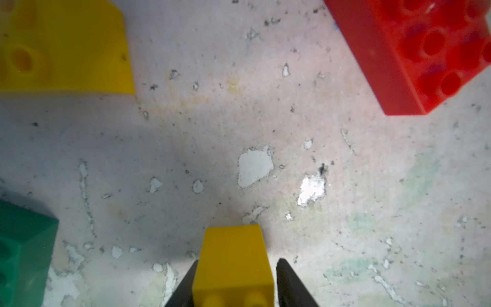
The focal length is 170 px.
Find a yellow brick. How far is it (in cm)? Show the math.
Location: (234, 282)
Opposite edges: (197, 265), (269, 265)
Apparent size = 269 - 197 = 72 px
Actual size ~ 3.0 cm
Distance from the camera = focal length * actual size / apparent size = 170 * 3.0 / 72 = 7.1 cm
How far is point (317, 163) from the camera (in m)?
0.095
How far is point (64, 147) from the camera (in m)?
0.088
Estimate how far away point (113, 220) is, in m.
0.098
